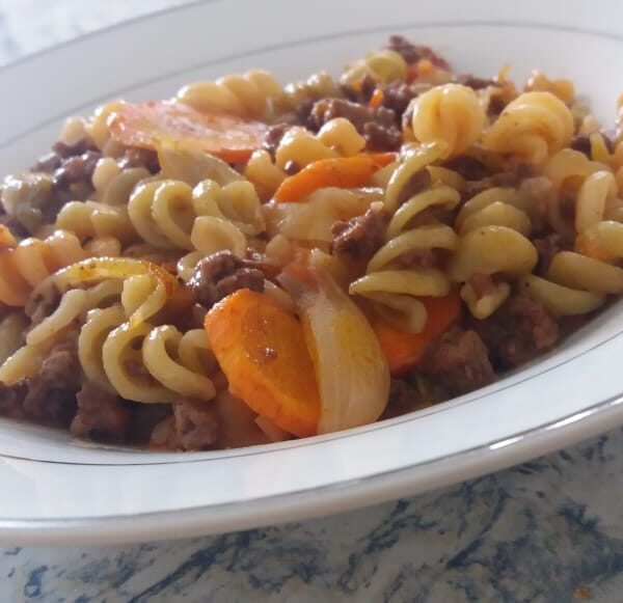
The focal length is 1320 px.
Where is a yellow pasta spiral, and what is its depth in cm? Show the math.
Location: (403, 243)
Edges: (395, 324), (430, 147)
Apparent size = sqrt((430 - 395)**2 + (324 - 147)**2) = 180 px
True size ~ 3.5 cm
Distance = focal length * true size / apparent size = 1320 * 3.5 / 180 = 25.7 cm
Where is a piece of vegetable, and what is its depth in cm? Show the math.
Location: (340, 350)
Edges: (308, 261), (364, 422)
Apparent size = sqrt((364 - 308)**2 + (422 - 261)**2) = 170 px
True size ~ 3.2 cm
Distance = focal length * true size / apparent size = 1320 * 3.2 / 170 = 24.8 cm
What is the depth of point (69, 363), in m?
0.262
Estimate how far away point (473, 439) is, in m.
0.204
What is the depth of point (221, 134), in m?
0.302
